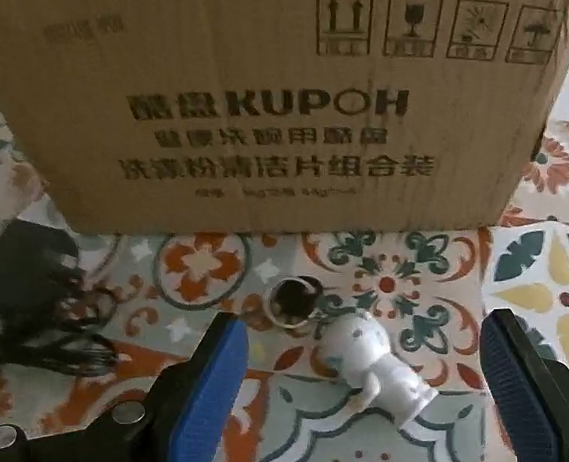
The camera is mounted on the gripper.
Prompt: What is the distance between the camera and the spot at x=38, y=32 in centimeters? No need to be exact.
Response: 14 cm

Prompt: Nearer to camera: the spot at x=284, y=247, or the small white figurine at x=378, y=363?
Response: the small white figurine at x=378, y=363

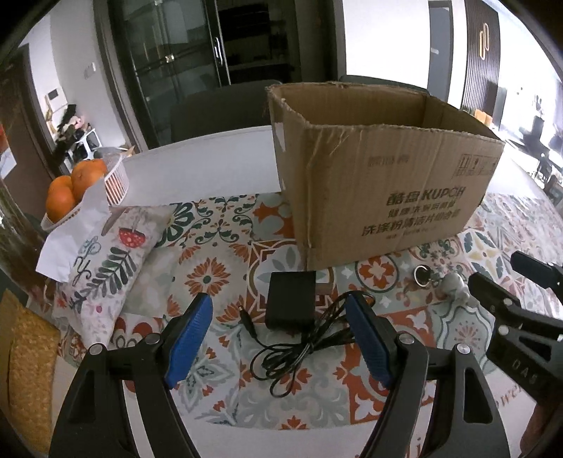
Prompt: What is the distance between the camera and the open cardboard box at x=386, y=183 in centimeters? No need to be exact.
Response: 14 cm

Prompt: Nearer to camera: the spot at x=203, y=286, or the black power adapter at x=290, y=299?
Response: the black power adapter at x=290, y=299

